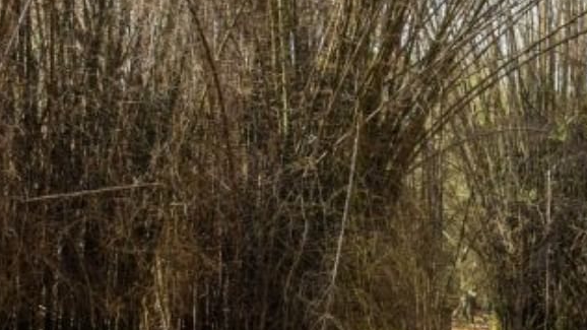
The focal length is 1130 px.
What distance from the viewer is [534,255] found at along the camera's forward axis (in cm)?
1048

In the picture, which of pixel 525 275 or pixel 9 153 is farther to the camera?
pixel 525 275

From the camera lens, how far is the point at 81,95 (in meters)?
6.67

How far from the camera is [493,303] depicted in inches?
440

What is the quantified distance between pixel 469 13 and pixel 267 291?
94.4 inches

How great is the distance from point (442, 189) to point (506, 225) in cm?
73

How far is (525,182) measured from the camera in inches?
419

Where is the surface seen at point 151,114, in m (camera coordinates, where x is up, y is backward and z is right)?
(0.32, -7.06, -0.87)

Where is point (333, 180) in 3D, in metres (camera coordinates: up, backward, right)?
(-0.10, -7.58, 0.27)

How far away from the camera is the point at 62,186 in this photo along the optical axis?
657 cm

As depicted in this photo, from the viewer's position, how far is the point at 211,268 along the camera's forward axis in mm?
7738

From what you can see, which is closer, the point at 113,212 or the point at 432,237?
the point at 113,212

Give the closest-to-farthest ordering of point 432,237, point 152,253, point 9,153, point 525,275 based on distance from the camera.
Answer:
point 9,153 → point 152,253 → point 432,237 → point 525,275

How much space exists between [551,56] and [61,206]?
6.13m

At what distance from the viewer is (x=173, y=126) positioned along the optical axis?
7.07 metres

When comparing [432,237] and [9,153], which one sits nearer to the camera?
[9,153]

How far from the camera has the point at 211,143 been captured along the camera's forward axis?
748 centimetres

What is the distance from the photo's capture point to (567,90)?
11.2 metres

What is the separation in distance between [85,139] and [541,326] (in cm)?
615

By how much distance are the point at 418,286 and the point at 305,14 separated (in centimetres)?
241

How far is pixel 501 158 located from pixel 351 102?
3.66m

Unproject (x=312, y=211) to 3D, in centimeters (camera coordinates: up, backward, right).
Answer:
(-31, -743, 13)

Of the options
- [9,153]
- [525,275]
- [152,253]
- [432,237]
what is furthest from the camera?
[525,275]
